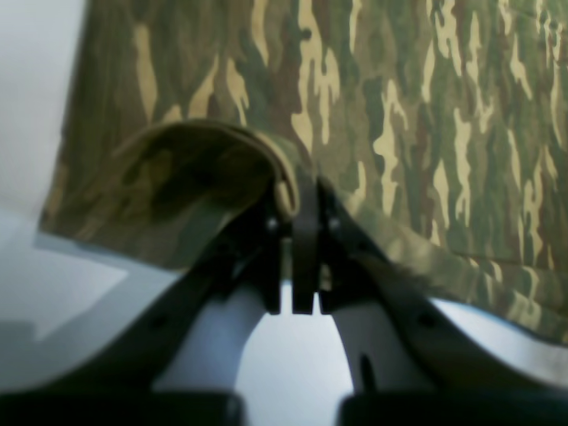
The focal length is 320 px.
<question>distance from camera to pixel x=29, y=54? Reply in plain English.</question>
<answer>Seen from the camera, pixel x=29, y=54 lies at a depth of 17.4cm.</answer>
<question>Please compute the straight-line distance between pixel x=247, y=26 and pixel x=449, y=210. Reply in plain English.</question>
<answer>Pixel x=449, y=210 lies at a distance from pixel x=247, y=26 of about 20.6cm.</answer>
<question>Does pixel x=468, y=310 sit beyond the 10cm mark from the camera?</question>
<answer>yes</answer>
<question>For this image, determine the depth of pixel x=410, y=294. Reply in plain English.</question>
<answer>Pixel x=410, y=294 is at a depth of 6.9cm.</answer>
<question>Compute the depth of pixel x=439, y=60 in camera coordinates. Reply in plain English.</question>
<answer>In this image, the depth of pixel x=439, y=60 is roughly 27.2cm.</answer>
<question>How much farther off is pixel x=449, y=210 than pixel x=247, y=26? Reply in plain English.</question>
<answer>Pixel x=449, y=210 is more remote from the camera than pixel x=247, y=26 by 3.9cm.</answer>
